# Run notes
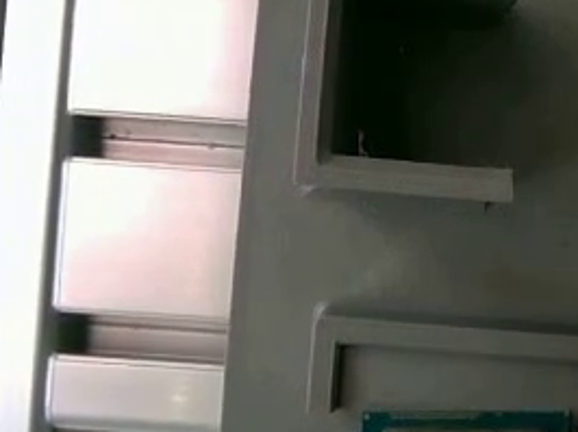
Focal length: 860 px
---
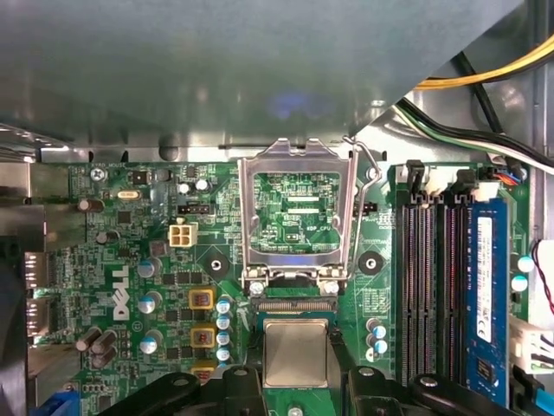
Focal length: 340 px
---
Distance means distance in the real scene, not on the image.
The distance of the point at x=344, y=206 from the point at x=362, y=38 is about 0.091 m.
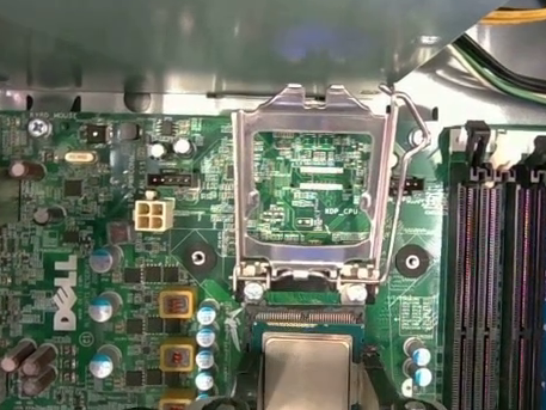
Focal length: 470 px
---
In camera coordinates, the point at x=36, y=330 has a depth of 0.171 m.
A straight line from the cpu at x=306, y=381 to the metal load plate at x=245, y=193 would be 0.067 m long.
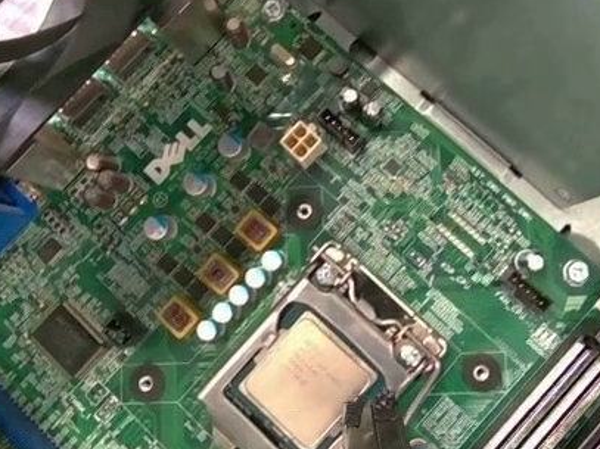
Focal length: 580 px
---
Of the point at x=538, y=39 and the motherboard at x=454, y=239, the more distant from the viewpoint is the motherboard at x=454, y=239.
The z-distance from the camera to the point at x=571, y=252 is 0.182 m.
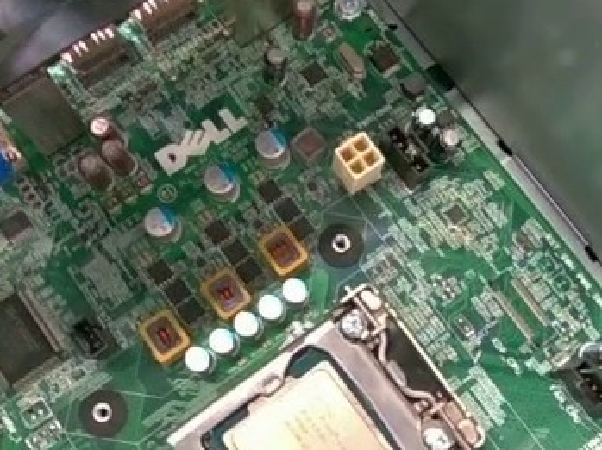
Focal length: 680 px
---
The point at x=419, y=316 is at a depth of 0.181 m.
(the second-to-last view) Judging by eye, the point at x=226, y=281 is 0.189 m from the camera.
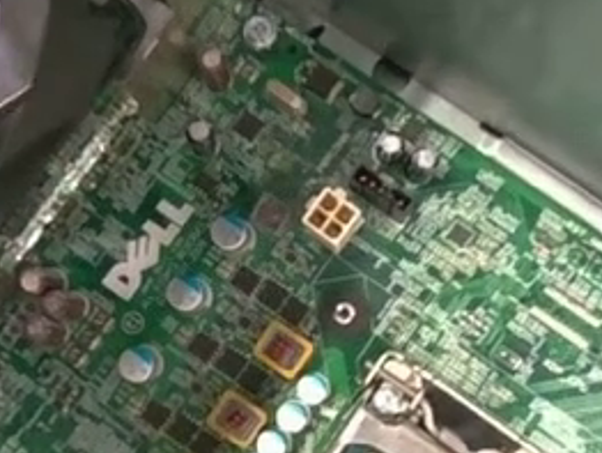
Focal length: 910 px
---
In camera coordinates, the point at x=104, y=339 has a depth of 0.216 m.
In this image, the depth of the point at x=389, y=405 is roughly 0.207 m.
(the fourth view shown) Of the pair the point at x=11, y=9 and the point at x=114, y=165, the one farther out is the point at x=114, y=165.
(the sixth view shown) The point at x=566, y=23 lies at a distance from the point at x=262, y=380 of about 0.105 m.
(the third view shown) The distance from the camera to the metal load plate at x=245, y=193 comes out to 0.154 m.
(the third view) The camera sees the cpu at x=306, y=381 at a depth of 0.162 m.
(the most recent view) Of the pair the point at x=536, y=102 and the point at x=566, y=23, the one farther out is the point at x=536, y=102.
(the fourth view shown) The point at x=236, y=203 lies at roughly 0.198 m from the camera.
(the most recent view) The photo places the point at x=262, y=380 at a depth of 0.211 m.
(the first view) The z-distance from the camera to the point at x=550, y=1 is 0.162 m.
